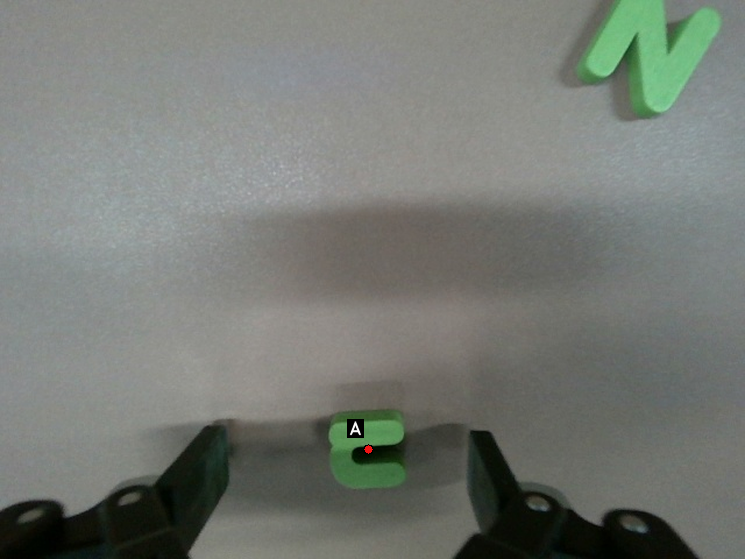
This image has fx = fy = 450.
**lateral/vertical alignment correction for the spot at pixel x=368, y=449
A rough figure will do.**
right: 8 millimetres and up: 8 millimetres

